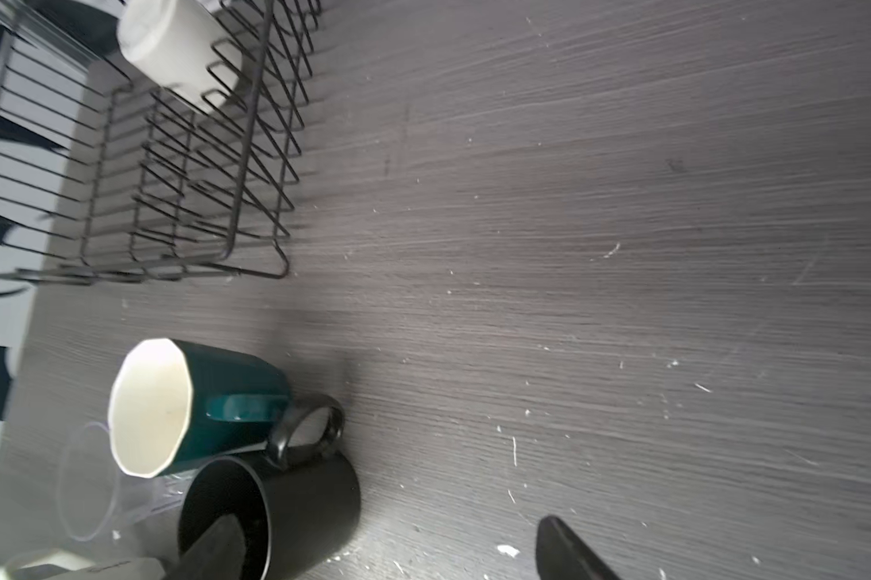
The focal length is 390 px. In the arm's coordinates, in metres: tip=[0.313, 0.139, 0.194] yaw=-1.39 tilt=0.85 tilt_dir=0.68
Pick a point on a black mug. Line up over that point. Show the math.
Black mug: pixel (290, 491)
Spot straight below the gripper: (532, 466)
Offset right in the picture ≈ -0.127 m
Offset up in the picture ≈ -0.013 m
Picture right, in the arm's axes = (cos(yaw), sin(yaw)) = (cos(-1.39), sin(-1.39)) = (0.180, -0.984)
Picture up, in the arm's axes = (-sin(yaw), cos(yaw)) = (0.984, 0.180)
Move = offset right × picture right + offset up × picture up = -0.127 × (0.180, -0.984) + (-0.013) × (0.984, 0.180) = (-0.036, 0.123) m
Goal = tip + move = (0.313, 0.139) + (-0.036, 0.123) = (0.277, 0.262) m
Distance to move = √((-0.036)² + 0.123²) = 0.128 m
Lined up to begin with (within 0.02 m)? 0.128 ≥ 0.02, so no
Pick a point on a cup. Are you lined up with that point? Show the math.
Cup: pixel (171, 37)
Spot straight below the gripper: (532, 466)
Offset right in the picture ≈ -0.253 m
Offset up in the picture ≈ 0.329 m
Picture right, in the arm's axes = (cos(yaw), sin(yaw)) = (cos(-1.39), sin(-1.39)) = (0.180, -0.984)
Picture up, in the arm's axes = (-sin(yaw), cos(yaw)) = (0.984, 0.180)
Move = offset right × picture right + offset up × picture up = -0.253 × (0.180, -0.984) + 0.329 × (0.984, 0.180) = (0.278, 0.308) m
Goal = tip + move = (0.313, 0.139) + (0.278, 0.308) = (0.591, 0.447) m
Distance to move = √(0.278² + 0.308²) = 0.415 m
Lined up (within 0.02 m)? 0.415 ≥ 0.02, so no
